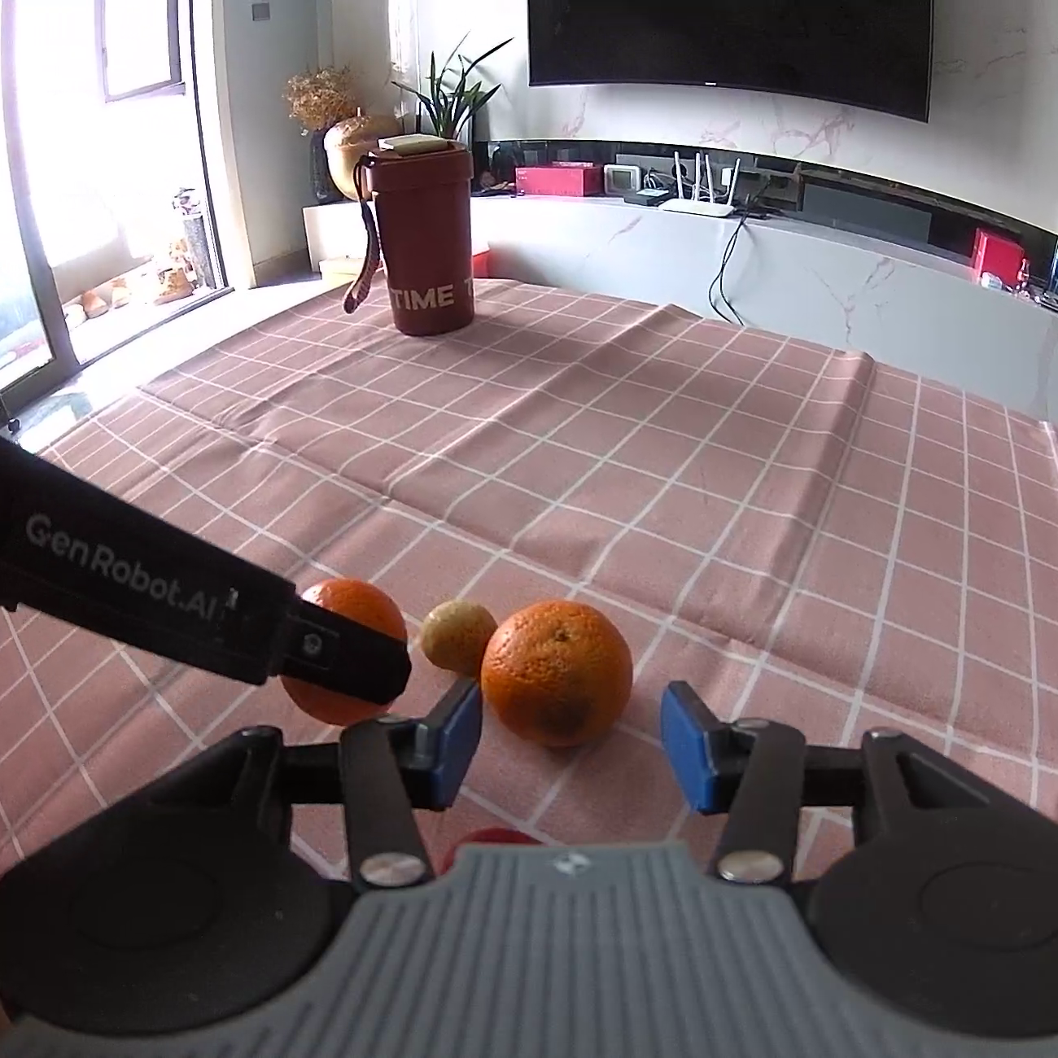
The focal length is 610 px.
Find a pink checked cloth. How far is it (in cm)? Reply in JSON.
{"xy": [847, 545], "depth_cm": 26.3}
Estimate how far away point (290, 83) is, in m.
1.68
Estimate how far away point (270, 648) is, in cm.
9.3
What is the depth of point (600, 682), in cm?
17.4
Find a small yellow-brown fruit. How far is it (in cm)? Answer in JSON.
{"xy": [458, 630], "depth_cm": 20.0}
